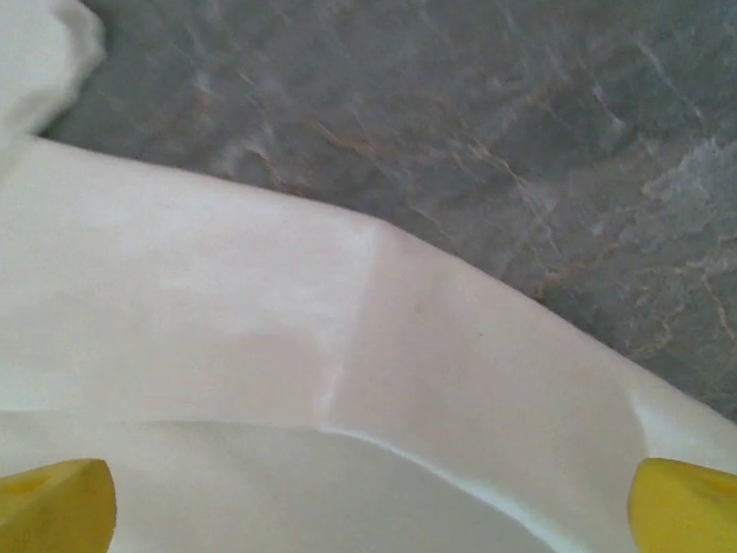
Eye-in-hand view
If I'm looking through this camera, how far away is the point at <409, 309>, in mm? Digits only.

145

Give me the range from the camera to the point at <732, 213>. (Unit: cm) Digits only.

12.5

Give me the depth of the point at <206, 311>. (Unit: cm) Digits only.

16.7

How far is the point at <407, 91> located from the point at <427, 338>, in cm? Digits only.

7.1

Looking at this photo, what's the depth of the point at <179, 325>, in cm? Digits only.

17.0

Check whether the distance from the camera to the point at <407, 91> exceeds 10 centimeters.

yes

